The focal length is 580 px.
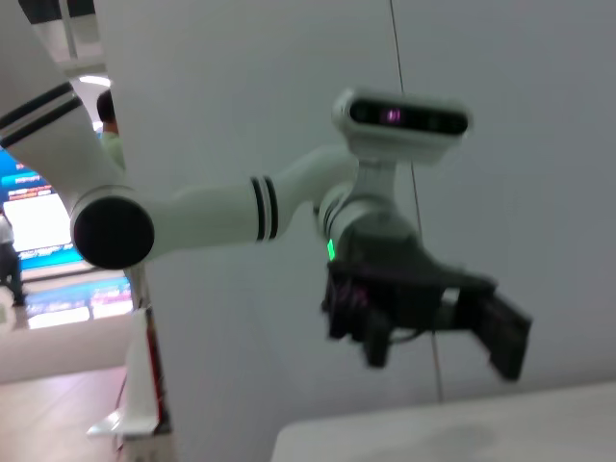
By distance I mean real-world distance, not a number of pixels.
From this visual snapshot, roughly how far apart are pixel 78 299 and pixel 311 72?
12.447 ft

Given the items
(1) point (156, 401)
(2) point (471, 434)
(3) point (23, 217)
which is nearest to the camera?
(2) point (471, 434)

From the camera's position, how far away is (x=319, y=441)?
2.395 feet

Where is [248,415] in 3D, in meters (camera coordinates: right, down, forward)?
(-0.095, 0.261, 0.840)

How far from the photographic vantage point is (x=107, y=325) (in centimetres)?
376.8

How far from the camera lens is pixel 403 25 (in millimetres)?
781

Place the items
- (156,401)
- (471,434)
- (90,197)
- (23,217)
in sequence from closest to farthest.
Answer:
(90,197), (471,434), (156,401), (23,217)

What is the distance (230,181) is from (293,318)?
21.1 cm

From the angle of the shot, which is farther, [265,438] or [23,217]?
[23,217]

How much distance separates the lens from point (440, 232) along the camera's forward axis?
795 mm

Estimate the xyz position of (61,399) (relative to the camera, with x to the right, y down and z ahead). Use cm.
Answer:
(-149.6, 98.3, 347.4)

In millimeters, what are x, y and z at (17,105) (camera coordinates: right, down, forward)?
(-219, -95, 435)

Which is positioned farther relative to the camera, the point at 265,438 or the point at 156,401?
the point at 156,401

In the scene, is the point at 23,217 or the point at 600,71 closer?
the point at 600,71

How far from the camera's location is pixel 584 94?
767 mm

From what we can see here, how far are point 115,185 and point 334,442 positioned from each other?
0.428 meters

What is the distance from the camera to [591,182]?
0.776m

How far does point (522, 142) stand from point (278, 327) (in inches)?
16.38

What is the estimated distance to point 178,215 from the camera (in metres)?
0.477

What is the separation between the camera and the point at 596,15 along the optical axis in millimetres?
755

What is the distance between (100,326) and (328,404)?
3.292 meters

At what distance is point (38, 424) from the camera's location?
3346 millimetres
